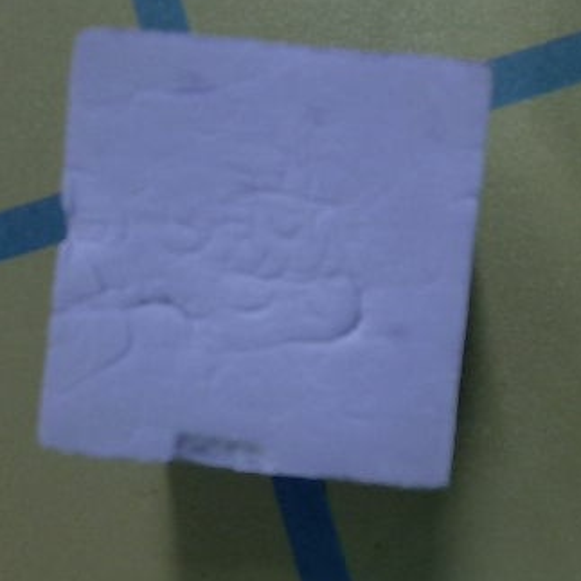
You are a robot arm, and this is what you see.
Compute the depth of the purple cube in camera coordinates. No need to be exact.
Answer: ~5 in
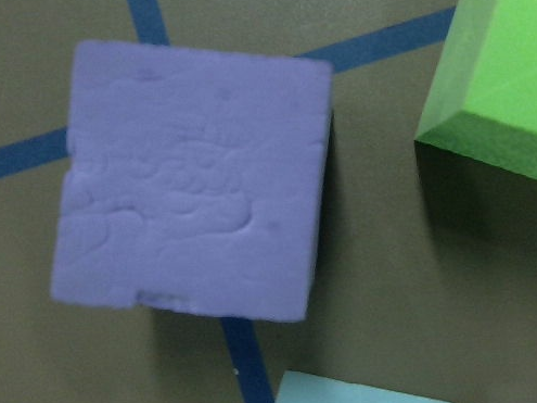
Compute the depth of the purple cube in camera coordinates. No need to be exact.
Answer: ~4 in
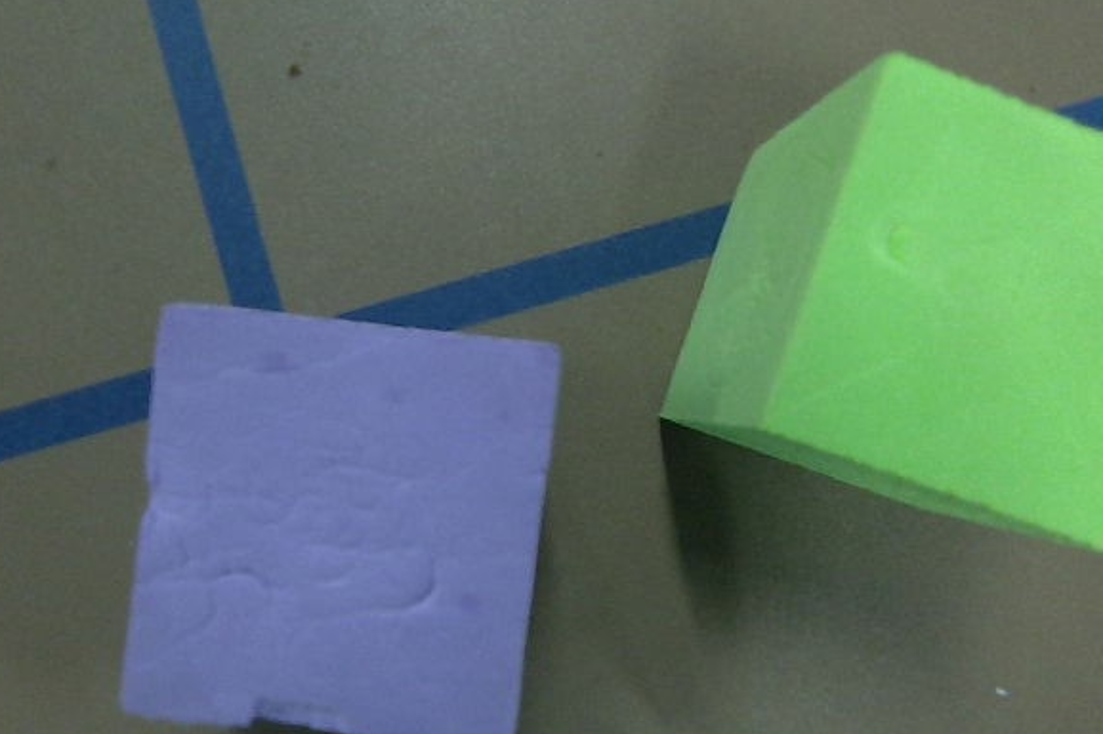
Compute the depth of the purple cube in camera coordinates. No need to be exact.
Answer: ~5 in
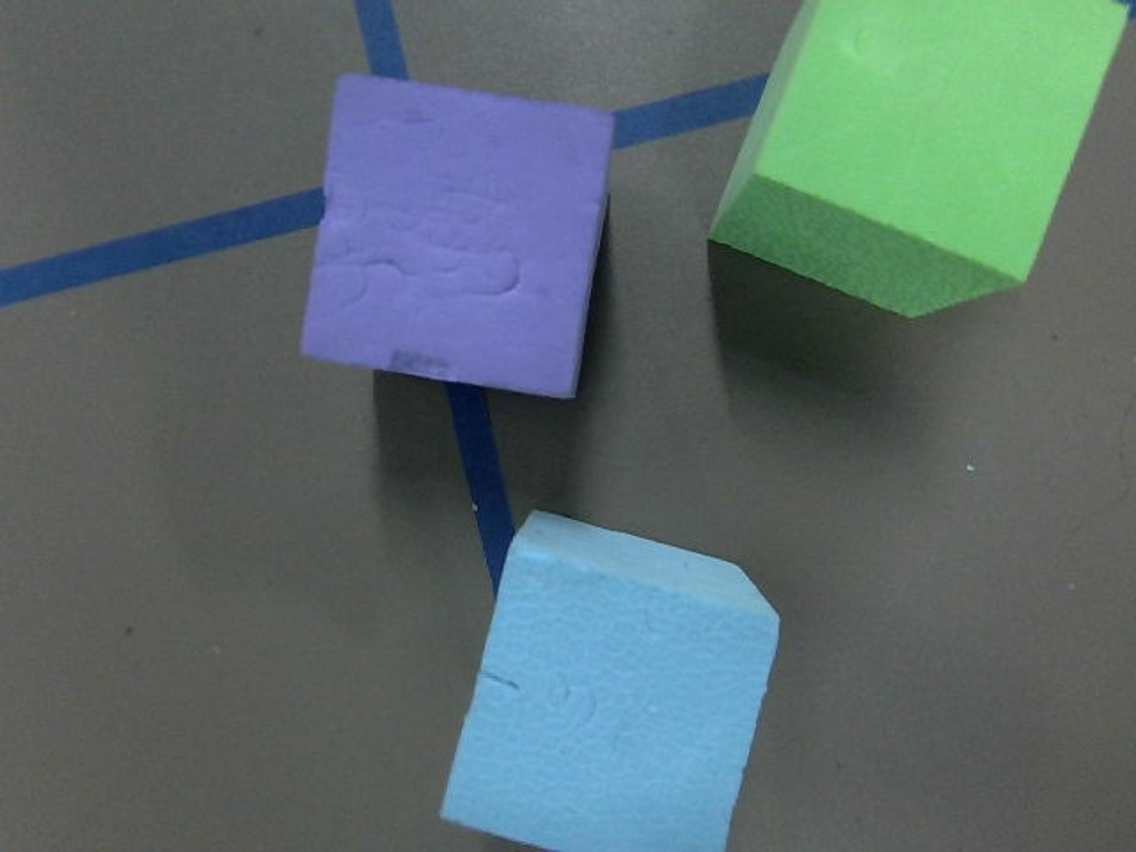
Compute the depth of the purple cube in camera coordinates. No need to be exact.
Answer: ~7 in
